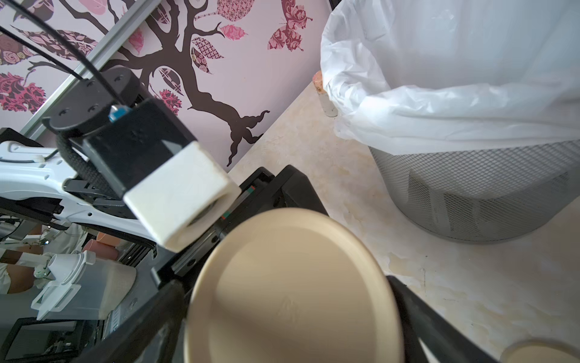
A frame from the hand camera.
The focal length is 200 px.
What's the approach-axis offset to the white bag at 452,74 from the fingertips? 24.5 cm.
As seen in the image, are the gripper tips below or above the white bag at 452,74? Below.
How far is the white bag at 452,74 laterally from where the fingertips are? Right by 23.0 cm.
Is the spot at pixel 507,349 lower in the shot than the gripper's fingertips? Yes.
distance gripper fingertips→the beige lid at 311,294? 1.9 cm.
